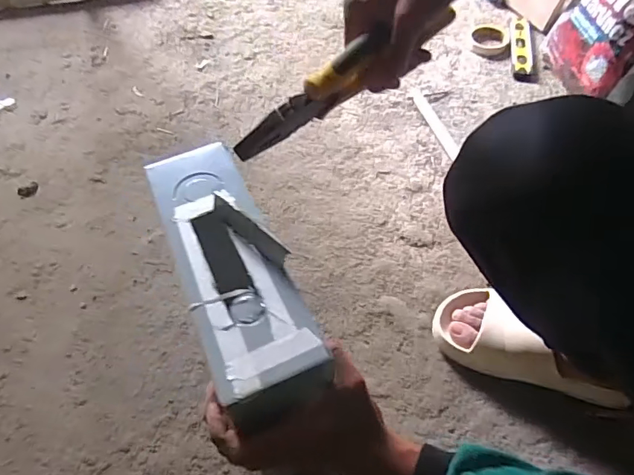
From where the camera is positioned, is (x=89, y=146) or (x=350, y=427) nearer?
(x=350, y=427)

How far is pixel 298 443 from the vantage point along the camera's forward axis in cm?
35.3

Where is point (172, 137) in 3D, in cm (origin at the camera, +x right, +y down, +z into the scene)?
(-27.6, -19.1, 90.0)

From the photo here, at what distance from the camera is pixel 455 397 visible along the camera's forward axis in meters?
0.608

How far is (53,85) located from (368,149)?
0.682m

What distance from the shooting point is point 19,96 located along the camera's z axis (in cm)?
98.6

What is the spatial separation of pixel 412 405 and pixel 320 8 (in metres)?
0.963

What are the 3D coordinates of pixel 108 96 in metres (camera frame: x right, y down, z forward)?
(-0.428, -0.291, 0.971)

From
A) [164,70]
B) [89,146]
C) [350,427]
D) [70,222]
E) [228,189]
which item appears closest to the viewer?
[350,427]

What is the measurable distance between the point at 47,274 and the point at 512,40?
1015mm

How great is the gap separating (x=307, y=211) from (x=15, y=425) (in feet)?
1.645

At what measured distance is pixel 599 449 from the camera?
0.545 metres

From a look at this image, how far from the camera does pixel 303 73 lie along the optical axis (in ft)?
3.304

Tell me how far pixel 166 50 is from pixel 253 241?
859 millimetres

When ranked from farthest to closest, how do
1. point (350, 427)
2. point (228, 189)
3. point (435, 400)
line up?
point (435, 400) > point (228, 189) > point (350, 427)

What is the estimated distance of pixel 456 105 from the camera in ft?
3.066

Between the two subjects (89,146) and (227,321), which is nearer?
(227,321)

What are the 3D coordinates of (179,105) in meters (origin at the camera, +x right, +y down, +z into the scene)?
(-0.280, -0.269, 0.961)

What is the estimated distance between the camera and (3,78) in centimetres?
101.9

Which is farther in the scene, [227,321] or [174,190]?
[174,190]

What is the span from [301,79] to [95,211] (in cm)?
49.1

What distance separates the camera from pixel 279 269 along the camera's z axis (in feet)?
1.221

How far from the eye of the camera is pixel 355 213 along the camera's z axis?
791mm
